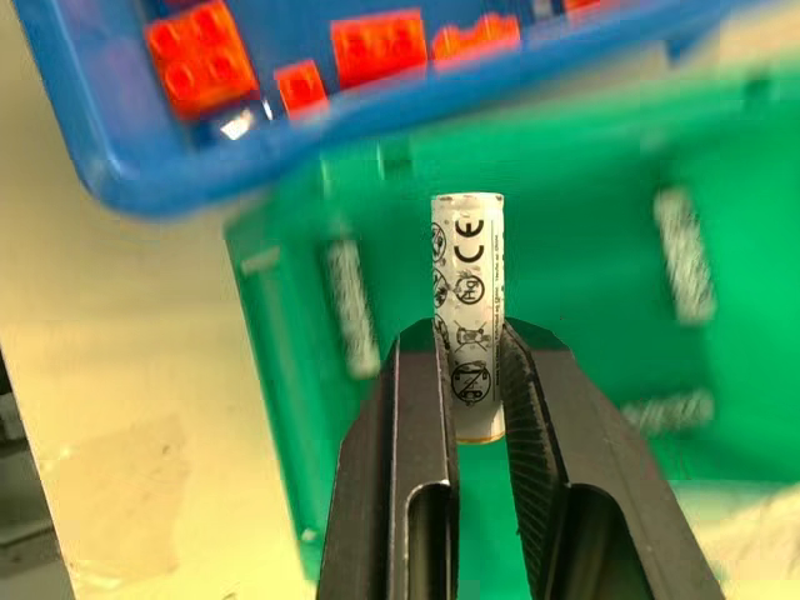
Query: need width of the battery at (469, 313)
In millimeters, please. Digits only.
Result: 13
Query: The battery at (469, 313), length end to end (millimeters)? Digits only.
Result: 48
Query: Distance of the battery at (469, 313) from the lens (millimeters)? Digits only.
Result: 93
